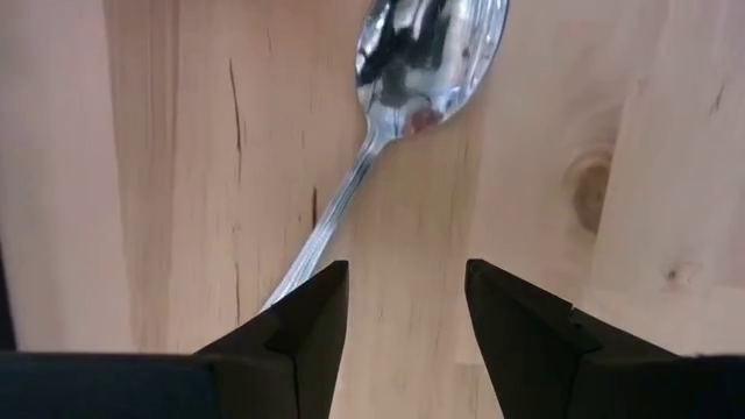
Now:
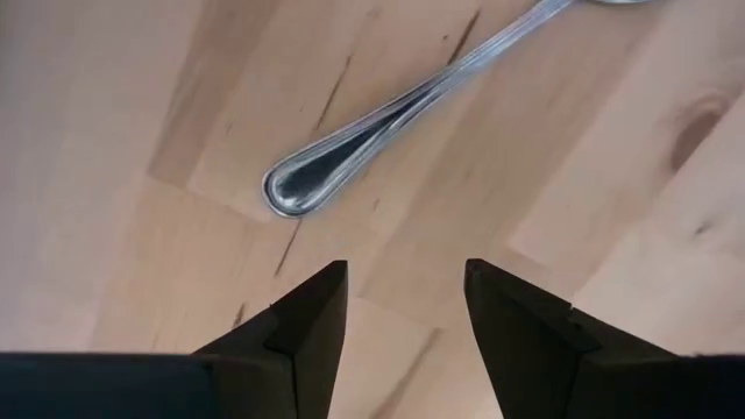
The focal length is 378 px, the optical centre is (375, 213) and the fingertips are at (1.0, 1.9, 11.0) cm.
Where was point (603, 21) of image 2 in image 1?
[427, 144]
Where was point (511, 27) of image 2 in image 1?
[349, 172]
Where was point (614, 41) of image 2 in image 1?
[448, 154]
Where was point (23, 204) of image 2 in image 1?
out of view
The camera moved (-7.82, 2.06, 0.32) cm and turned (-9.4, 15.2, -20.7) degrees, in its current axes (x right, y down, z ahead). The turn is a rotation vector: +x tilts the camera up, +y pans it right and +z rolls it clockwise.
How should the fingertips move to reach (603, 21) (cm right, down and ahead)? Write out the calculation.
Same point in image 1: (427, 144)
Lens distortion: small
Without the rotation = (427, 144) rotated by (9.4, -15.2, 20.7) degrees = (361, 85)
Shift in x = 361 - 603 = -242 px
Pixels from centre = 361 - 375 = -14 px
Depth = (focal length × move right - pixels from centre × move ahead) / shift = (378 × (-7.82) - (-14) × 0.32) / (-242) = (-2955.96 - (-4.48)) / (-242) = -2951.48 / (-242) = 12.2 cm
Right of the camera ≈ 7.5 cm
Down from the camera ≈ -6.3 cm
Offset = (right, down, depth) - fingertips = (7.5, -6.3, 12.2) - (1.0, 1.9, 11.0) = (6.5, -8.2, 1.2) cm
Between the fingers? no
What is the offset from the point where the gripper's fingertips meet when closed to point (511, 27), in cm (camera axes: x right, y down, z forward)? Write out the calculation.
Same point in image 1: (349, 172)
Lens distortion: small
Without the rotation = (349, 172) rotated by (9.4, -15.2, 20.7) degrees = (273, 79)
Shift in x = 273 - 511 = -238 px
Pixels from centre = 273 - 375 = -102 px
Depth = (focal length × move right - pixels from centre × move ahead) / shift = (378 × (-7.82) - (-102) × 0.32) / (-238) = (-2955.96 - (-32.64)) / (-238) = -2923.32 / (-238) = 12.3 cm
Right of the camera = (x - centre x) × depth / focal length = (511 - 375) × 12.3 / 378 = 4.4 cm
Down from the camera = (y - centre y) × depth / focal length = (27 - 213) × 12.3 / 378 = -6.1 cm
Offset = (right, down, depth) - fingertips = (4.4, -6.1, 12.3) - (1.0, 1.9, 11.0) = (3.4, -8.0, 1.3) cm
Between the fingers? no
